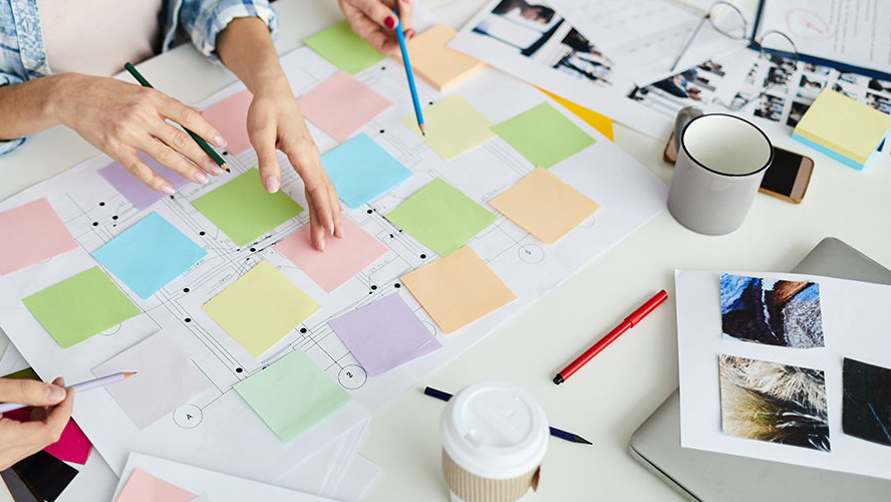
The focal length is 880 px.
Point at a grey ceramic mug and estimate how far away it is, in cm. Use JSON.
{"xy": [716, 171], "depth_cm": 80.4}
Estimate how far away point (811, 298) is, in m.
0.750
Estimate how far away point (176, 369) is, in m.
0.739
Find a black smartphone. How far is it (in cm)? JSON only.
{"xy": [775, 176], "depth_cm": 86.2}
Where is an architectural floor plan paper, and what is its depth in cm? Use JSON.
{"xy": [218, 354], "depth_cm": 74.8}
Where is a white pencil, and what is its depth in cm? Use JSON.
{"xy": [15, 405], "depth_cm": 66.6}
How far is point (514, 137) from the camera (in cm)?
91.6
